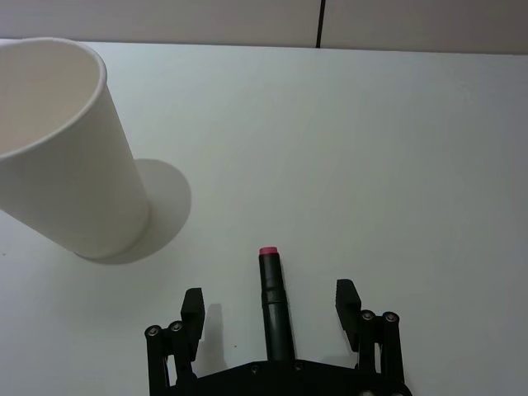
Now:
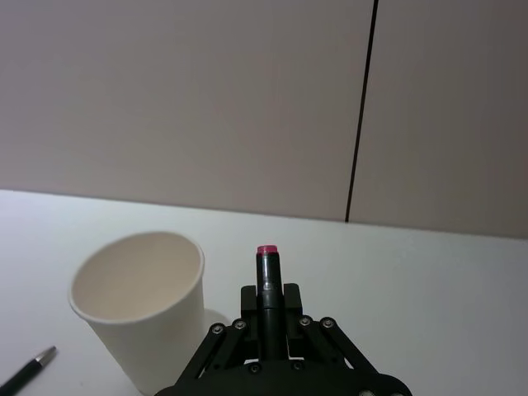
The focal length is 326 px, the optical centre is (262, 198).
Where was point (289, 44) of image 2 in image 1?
out of view
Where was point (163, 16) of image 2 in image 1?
out of view
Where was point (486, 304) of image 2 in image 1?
[469, 176]
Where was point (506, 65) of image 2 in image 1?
out of view
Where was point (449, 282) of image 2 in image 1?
[432, 156]
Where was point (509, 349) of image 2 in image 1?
[487, 216]
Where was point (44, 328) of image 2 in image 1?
out of view
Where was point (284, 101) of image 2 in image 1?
out of view
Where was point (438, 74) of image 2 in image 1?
out of view
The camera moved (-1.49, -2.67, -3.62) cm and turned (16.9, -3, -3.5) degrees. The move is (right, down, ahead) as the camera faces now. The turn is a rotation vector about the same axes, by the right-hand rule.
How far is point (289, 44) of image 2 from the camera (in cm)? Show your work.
Same point in image 1: out of view, so can't triangulate
Depth by eye ≈ 34.1 cm
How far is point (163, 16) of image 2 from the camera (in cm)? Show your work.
Same point in image 1: out of view, so can't triangulate
Depth by eye ≈ 34.7 cm
